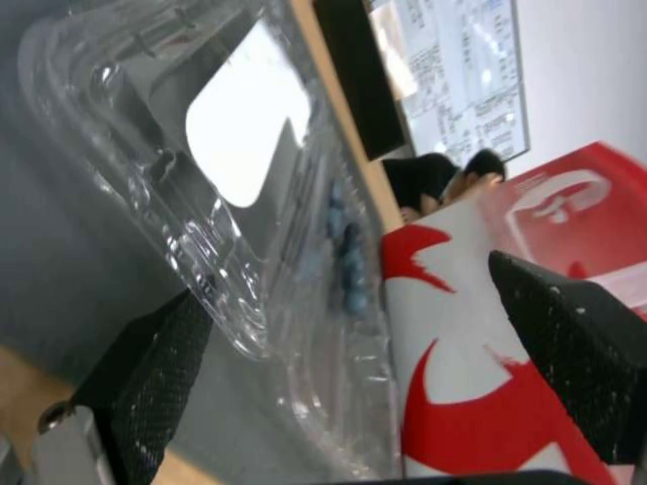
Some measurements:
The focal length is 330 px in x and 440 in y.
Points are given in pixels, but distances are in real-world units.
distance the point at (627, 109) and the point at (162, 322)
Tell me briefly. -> Best guess: 348.5 centimeters.
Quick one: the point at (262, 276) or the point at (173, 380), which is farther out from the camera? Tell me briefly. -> Probably the point at (262, 276).
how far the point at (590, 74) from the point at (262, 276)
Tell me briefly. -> Around 318.9 centimeters, point to point.
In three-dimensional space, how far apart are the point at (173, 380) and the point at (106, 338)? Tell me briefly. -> ~2.5 centimeters
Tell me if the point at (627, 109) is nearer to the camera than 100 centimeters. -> nope
